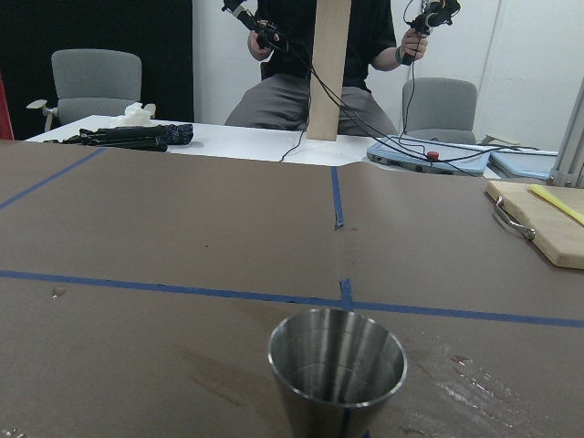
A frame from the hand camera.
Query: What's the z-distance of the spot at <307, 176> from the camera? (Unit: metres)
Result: 0.68 metres.
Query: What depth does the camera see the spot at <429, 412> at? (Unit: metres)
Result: 0.27 metres.
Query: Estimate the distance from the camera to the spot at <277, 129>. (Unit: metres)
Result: 1.52 metres.
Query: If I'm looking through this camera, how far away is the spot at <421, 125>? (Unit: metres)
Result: 2.11 metres.
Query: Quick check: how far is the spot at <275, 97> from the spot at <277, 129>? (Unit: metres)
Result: 0.12 metres.
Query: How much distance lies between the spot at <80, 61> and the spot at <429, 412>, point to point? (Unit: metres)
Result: 2.44 metres.
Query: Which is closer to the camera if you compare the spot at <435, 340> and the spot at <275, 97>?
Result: The spot at <435, 340>.
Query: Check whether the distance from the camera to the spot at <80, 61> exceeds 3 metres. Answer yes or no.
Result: No.
